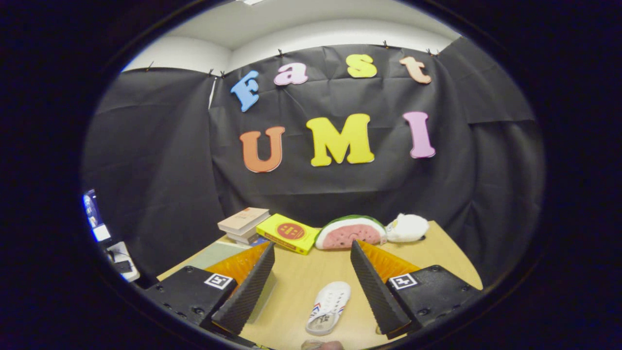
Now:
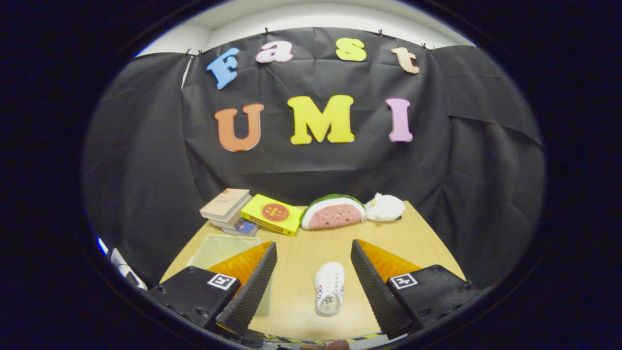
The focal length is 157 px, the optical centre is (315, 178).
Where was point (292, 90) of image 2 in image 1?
[310, 112]
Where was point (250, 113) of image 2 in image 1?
[272, 135]
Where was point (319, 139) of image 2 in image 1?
[339, 160]
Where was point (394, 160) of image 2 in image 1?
[418, 178]
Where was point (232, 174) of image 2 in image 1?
[255, 194]
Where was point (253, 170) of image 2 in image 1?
[275, 191]
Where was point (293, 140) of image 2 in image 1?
[313, 162]
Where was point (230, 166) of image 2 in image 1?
[253, 187]
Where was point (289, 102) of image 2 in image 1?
[308, 124]
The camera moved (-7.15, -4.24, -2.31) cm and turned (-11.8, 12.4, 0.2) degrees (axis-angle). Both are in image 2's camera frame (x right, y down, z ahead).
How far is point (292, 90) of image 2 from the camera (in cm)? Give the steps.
Match in image 1: (310, 112)
Lens distortion: too large to triangulate
Depth by eye ≈ 73.8 cm
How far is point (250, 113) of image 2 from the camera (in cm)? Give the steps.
Match in image 1: (272, 135)
Lens distortion: too large to triangulate
Depth by eye ≈ 79.0 cm
